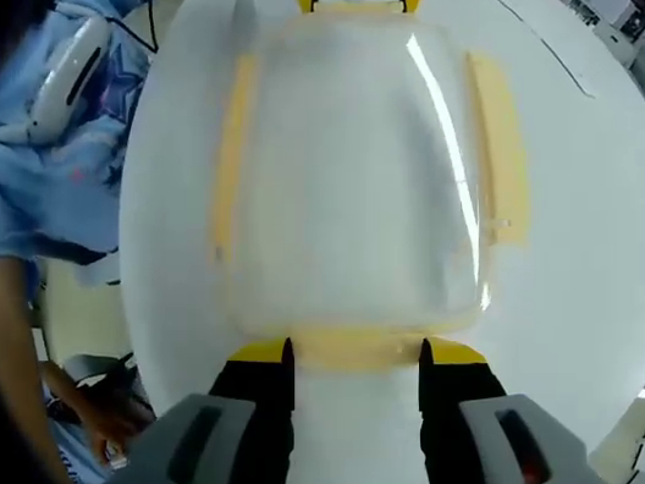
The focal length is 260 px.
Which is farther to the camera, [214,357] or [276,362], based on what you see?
[214,357]

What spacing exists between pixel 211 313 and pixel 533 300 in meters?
0.238

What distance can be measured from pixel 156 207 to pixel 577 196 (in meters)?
0.373

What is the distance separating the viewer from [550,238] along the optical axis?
0.151 m

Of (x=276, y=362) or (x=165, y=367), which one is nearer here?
(x=276, y=362)

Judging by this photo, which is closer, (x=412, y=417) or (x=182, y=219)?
(x=412, y=417)

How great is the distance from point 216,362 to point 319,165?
0.152 meters

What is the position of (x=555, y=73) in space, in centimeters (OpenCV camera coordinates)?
(27.3, -20.4, 16.1)

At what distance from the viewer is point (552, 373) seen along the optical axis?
137mm

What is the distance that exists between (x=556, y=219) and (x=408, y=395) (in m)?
0.188

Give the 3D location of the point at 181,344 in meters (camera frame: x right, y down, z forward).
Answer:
(-0.106, 0.075, 0.160)

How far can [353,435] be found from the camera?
14.5cm

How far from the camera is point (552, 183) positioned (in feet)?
0.506

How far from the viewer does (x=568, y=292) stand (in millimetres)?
146

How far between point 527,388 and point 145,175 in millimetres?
367

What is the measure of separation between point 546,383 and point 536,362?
31 millimetres

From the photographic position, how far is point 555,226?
0.498 ft

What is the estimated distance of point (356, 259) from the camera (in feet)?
0.509

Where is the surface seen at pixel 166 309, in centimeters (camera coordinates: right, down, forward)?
(-11.8, 5.1, 16.3)

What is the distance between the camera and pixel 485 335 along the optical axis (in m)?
0.147

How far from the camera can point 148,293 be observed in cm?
16.5
